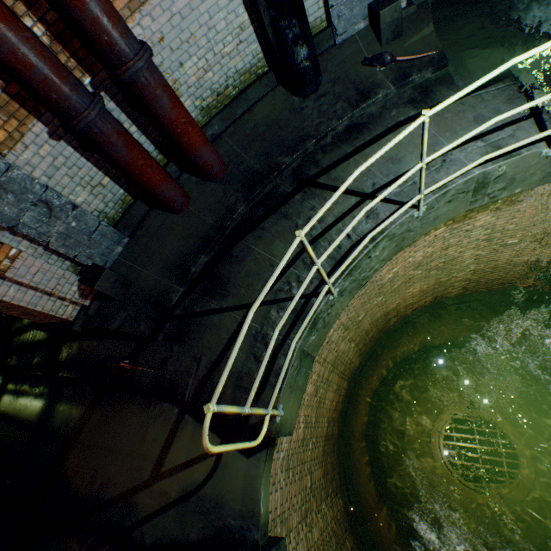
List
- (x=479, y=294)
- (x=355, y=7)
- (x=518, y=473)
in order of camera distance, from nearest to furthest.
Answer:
(x=355, y=7) < (x=479, y=294) < (x=518, y=473)

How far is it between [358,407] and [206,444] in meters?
8.67

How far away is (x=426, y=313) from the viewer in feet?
26.5

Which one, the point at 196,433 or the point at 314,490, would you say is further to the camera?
the point at 314,490

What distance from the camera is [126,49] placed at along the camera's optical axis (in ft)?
10.0

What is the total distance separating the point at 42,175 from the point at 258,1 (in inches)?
143

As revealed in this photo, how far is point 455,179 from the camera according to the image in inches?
126

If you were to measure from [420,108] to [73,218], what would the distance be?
200 inches

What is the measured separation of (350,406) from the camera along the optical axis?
7.96 m

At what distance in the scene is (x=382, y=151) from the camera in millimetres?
2258

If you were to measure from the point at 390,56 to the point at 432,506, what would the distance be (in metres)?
13.6

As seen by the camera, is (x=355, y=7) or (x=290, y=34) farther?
(x=355, y=7)

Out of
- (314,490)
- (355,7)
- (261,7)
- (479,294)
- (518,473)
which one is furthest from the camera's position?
(518,473)

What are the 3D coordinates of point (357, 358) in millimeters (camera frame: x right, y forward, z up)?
(2130, 7137, -2152)

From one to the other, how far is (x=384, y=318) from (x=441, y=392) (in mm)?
7427

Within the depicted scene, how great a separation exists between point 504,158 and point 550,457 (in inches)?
478

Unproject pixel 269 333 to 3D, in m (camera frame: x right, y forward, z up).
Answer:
(-0.08, 3.29, -0.69)

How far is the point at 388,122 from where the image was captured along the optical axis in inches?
158

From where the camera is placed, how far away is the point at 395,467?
10.8 meters

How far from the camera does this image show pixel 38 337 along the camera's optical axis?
16.9 ft

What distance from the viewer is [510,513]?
9359 millimetres

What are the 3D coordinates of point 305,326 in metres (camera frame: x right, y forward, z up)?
(0.34, 3.15, -0.59)

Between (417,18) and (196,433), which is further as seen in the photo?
(417,18)
